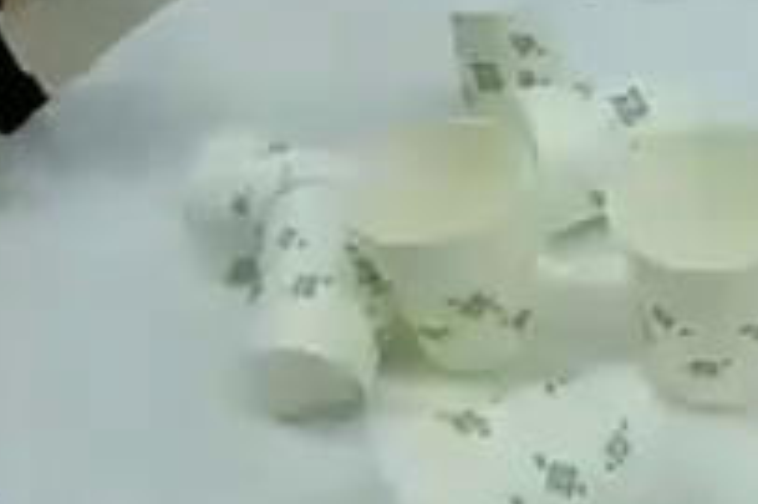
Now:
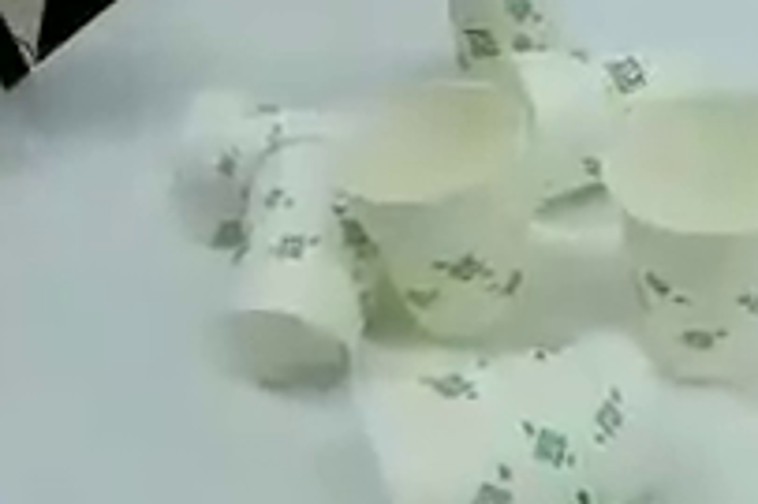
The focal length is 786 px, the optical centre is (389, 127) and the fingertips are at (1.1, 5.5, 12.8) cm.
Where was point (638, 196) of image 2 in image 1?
[643, 235]
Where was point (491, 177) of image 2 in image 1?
[498, 216]
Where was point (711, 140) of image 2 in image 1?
[712, 176]
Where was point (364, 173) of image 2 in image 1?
[374, 214]
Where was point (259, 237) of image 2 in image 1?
[273, 276]
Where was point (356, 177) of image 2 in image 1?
[367, 218]
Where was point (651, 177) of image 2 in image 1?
[655, 215]
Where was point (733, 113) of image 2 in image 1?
[733, 148]
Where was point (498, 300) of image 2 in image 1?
[508, 334]
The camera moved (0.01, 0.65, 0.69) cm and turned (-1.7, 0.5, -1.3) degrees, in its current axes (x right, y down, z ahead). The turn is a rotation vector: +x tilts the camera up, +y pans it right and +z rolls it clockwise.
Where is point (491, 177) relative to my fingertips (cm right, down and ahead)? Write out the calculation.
Same point in image 1: (498, 216)
Lens distortion: small
With the camera's turn undone = (498, 216) rotated by (1.7, -0.5, 1.3) degrees = (489, 195)
Parallax in y = 195 - 177 = 18 px
Pixels from centre = 195 - 127 = 68 px
Depth = (focal length * move down - pixels from centre * move ahead) / parallax = (786 * 0.65 - 68 * 0.69) / 18 = (510.9 - 46.92) / 18 = 463.98 / 18 = 25.8 cm
Right of the camera = (x - centre x) * depth / focal length = (491 - 389) * 25.8 / 786 = 3.3 cm
Down from the camera = (y - centre y) * depth / focal length = (177 - 127) * 25.8 / 786 = 1.6 cm
From the fingertips = (right, down, depth) - fingertips = (3.3, 1.6, 25.8) - (1.1, 5.5, 12.8) = (2.2, -3.9, 13.0) cm
Between the fingers? no
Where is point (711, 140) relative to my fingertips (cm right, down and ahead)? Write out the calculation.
Same point in image 1: (712, 176)
Lens distortion: too large to triangulate
Depth by eye: about 24.5 cm
Right of the camera: about 10.7 cm
Down from the camera: about 0.4 cm
From the fingertips = (right, down, depth) - fingertips = (10.7, 0.4, 24.5) - (1.1, 5.5, 12.8) = (9.6, -5.1, 11.7) cm
Between the fingers? no
